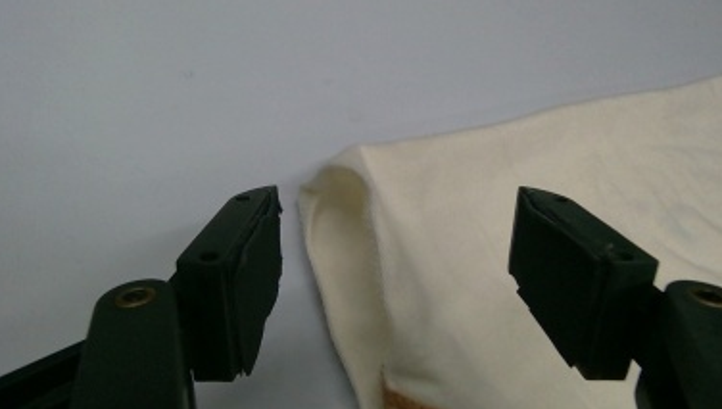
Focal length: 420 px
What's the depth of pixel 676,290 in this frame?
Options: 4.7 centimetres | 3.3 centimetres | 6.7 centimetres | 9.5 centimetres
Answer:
6.7 centimetres
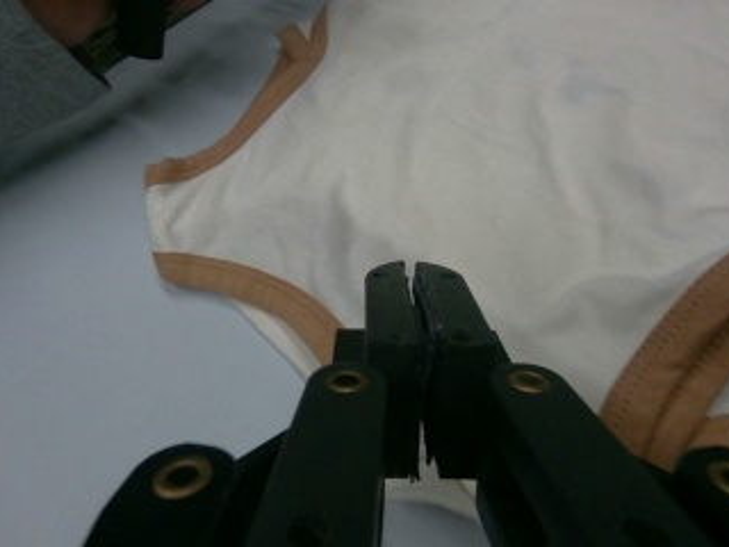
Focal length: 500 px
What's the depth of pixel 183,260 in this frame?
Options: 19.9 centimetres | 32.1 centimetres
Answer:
19.9 centimetres
